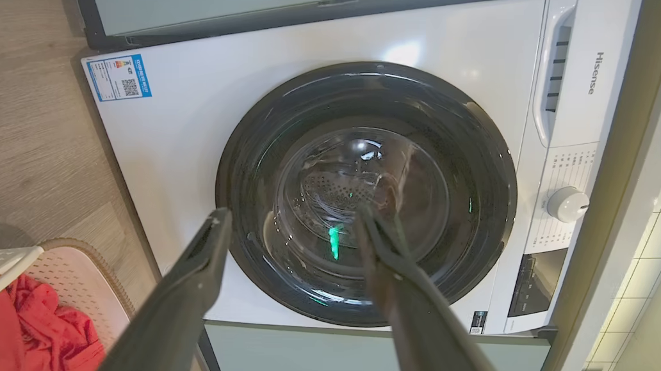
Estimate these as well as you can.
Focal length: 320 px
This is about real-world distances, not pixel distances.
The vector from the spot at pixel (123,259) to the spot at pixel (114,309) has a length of 21.9 centimeters.
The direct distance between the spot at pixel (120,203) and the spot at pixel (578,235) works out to 86.1 centimeters.
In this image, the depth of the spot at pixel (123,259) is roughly 60.7 centimeters.
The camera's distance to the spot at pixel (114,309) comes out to 42.2 centimeters.
